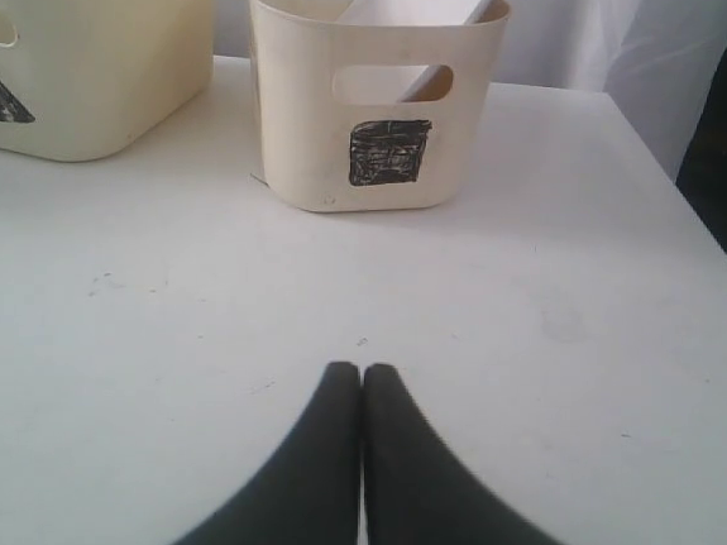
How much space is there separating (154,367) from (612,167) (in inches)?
17.00

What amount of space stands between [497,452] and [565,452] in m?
0.034

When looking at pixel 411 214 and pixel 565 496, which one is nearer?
pixel 565 496

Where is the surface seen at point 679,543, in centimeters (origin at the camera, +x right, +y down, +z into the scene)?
(13.6, 11.6, 28.0)

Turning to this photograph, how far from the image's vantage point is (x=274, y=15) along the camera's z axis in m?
0.366

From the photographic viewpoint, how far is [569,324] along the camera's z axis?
0.385 m

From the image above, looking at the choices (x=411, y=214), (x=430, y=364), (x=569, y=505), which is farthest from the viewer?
(x=411, y=214)

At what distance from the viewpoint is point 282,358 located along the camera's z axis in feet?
1.108

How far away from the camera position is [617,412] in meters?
0.334

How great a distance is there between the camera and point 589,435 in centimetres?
32.1

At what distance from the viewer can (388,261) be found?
0.416 m

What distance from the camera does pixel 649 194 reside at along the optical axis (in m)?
0.530

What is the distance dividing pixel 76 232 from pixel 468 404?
10.67 inches

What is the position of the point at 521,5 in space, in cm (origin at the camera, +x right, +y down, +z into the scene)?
(18.7, -31.6, 72.8)

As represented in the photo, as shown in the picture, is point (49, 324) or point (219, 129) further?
point (219, 129)

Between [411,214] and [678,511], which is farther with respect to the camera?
[411,214]

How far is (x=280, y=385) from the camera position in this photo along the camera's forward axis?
324 millimetres

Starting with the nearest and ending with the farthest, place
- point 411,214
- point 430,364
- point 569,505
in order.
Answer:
point 569,505
point 430,364
point 411,214

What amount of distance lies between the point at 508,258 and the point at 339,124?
149 millimetres

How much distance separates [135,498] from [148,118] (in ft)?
1.141

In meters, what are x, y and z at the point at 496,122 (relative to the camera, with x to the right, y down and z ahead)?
(0.132, -0.150, 0.616)

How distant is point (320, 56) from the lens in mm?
372

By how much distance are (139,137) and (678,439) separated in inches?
17.42
